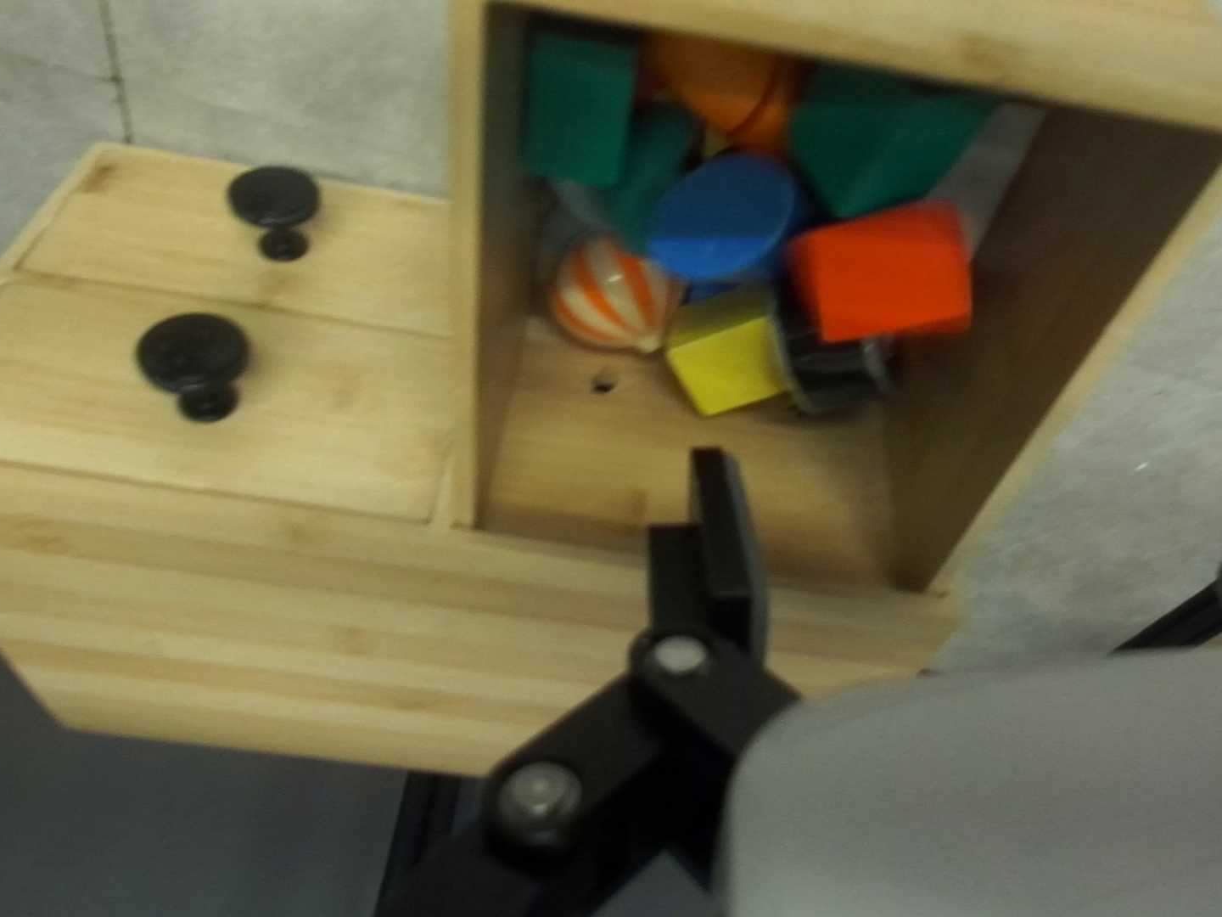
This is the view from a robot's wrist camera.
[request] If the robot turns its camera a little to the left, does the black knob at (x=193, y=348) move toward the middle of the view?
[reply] Yes
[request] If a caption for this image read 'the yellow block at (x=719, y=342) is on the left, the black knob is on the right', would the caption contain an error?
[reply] Yes
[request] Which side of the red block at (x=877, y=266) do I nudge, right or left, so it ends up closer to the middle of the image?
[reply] Right
